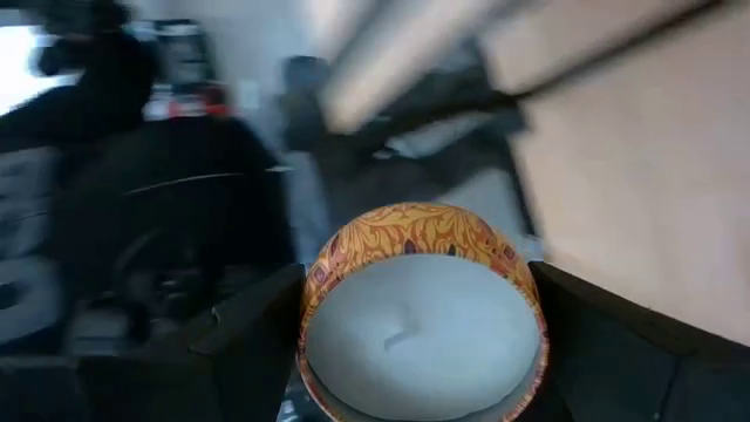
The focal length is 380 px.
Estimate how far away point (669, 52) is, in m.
0.199
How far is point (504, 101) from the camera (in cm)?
31.2
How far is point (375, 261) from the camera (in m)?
0.080
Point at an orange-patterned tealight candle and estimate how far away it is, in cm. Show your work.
Position in the image: (423, 311)
Edges: (301, 312), (541, 312)
Apparent size = 541 - 301 = 240 px
Actual size ≈ 5.4 cm
Distance from the camera = focal length × actual size / apparent size = 380 × 5.4 / 240 = 8.6 cm
